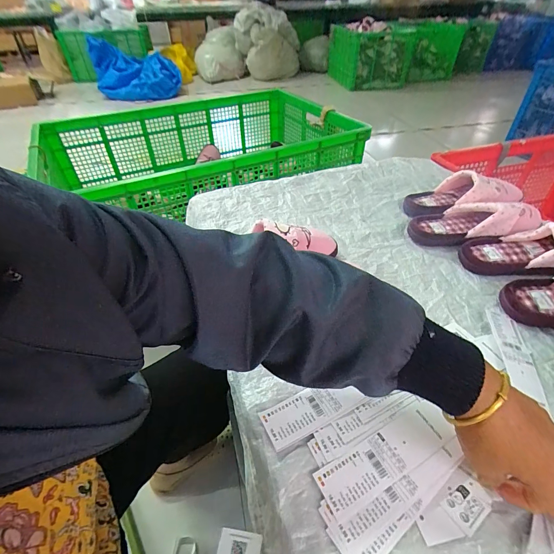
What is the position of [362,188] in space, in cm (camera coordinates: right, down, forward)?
(20.3, -20.9, 74.6)

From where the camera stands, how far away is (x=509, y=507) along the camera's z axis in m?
0.295

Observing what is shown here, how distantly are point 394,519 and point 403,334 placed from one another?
182mm

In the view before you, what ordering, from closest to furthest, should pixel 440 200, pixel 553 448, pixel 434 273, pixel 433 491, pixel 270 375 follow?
pixel 553 448, pixel 433 491, pixel 270 375, pixel 434 273, pixel 440 200

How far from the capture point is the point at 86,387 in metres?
0.205

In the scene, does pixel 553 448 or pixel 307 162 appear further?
pixel 307 162

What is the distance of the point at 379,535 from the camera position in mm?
278

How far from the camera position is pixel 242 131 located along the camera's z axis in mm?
1510

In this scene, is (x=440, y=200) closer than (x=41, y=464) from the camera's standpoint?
No

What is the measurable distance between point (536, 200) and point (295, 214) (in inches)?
37.38

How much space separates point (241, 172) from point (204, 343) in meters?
0.747

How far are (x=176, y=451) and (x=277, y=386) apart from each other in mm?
452

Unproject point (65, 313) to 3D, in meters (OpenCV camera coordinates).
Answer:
(-0.111, 0.019, 0.165)

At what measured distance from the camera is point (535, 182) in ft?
3.406

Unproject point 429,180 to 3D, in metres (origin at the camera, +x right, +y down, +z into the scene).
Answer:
(0.373, -0.236, 0.769)

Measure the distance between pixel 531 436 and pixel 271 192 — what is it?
0.608 meters

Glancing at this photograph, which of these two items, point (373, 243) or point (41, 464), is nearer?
point (41, 464)

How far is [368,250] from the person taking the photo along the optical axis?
58.4 cm

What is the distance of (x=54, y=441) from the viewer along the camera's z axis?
192 millimetres

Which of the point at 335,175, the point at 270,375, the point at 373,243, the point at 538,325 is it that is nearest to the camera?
the point at 270,375

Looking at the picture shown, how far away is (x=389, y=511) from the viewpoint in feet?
0.951

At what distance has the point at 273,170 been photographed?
38.27 inches

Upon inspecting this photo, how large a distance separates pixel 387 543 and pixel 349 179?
692 millimetres
